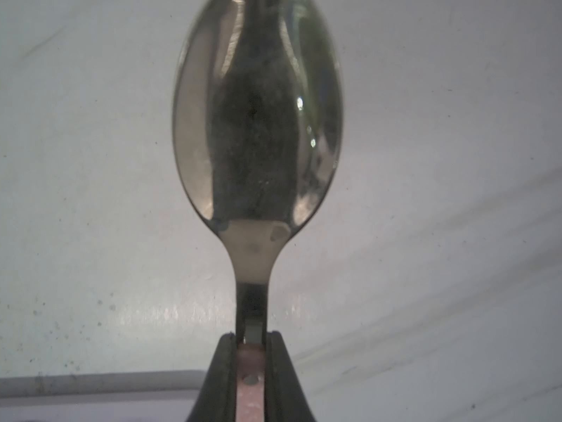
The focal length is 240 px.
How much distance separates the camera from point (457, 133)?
183mm

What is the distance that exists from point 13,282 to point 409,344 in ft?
1.041

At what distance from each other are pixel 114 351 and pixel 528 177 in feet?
1.120

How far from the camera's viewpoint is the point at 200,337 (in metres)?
0.185

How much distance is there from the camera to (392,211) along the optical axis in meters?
0.187

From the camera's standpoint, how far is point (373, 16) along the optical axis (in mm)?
159

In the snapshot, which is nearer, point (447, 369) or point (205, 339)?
point (205, 339)

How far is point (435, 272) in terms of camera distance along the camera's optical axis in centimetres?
20.2

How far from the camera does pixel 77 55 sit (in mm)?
135

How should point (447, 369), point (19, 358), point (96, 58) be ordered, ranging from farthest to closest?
point (447, 369) → point (19, 358) → point (96, 58)

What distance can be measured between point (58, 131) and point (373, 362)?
0.291 metres

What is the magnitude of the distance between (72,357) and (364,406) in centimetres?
25.1

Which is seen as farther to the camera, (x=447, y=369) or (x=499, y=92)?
(x=447, y=369)

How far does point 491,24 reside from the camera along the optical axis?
17.2cm

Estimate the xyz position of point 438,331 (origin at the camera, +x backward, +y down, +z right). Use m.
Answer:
(-0.213, 0.093, 0.129)

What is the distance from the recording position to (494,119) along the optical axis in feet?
0.605

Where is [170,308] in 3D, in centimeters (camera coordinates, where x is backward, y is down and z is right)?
(-17.6, 7.1, -8.7)
